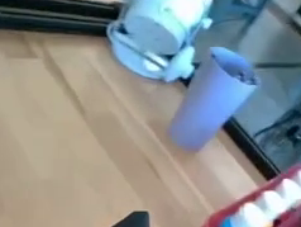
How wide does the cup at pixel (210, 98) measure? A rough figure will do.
Approx. 67 millimeters

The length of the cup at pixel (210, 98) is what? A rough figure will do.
Approx. 146 millimeters

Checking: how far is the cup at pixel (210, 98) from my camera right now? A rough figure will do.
Approx. 519 millimeters

